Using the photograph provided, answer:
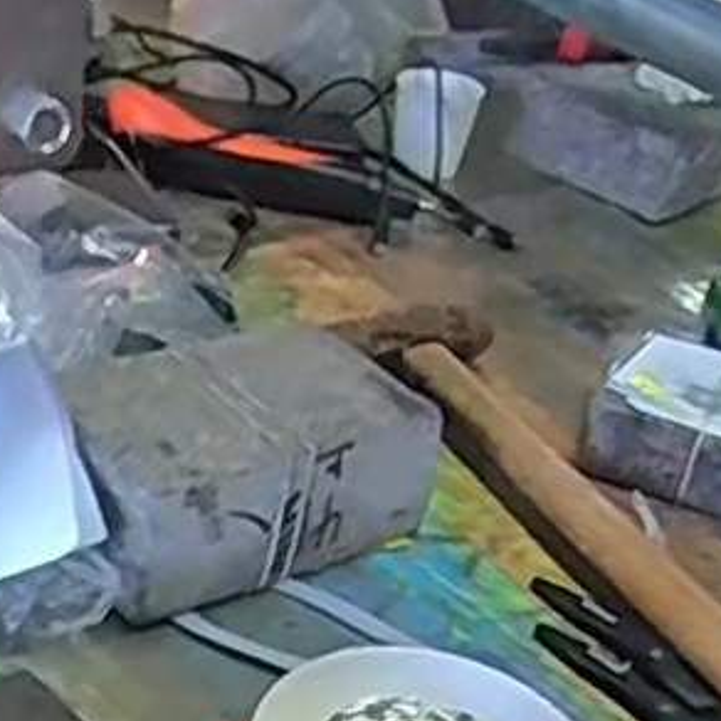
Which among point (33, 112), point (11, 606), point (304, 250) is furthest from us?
point (304, 250)

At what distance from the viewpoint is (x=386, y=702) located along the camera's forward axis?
1.728 ft

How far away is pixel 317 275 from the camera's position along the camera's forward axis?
84.9 cm

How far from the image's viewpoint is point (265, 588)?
23.09 inches

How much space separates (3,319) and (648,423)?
0.293 m

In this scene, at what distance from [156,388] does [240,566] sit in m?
0.081

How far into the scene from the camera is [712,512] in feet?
2.227

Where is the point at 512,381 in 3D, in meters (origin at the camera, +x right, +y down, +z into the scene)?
(0.077, 0.011, 0.764)

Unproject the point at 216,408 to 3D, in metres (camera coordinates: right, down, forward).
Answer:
(-0.058, 0.019, 0.585)

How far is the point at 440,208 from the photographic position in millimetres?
942

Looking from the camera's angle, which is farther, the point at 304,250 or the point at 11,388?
the point at 304,250

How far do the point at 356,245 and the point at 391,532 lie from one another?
307 mm

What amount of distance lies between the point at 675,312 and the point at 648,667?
354 mm

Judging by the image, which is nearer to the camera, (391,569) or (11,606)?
(11,606)

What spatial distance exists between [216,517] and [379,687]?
88 mm

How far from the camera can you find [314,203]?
0.928 metres

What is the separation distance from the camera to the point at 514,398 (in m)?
0.745

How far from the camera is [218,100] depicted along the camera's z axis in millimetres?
1081

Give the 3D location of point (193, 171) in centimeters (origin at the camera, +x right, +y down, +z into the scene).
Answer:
(-10.4, -11.7, 92.1)

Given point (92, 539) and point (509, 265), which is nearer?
point (92, 539)

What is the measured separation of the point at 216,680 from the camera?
54.2 centimetres

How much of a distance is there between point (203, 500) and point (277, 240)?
0.365m

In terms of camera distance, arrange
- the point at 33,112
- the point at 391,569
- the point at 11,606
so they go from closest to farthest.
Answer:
the point at 33,112 → the point at 11,606 → the point at 391,569
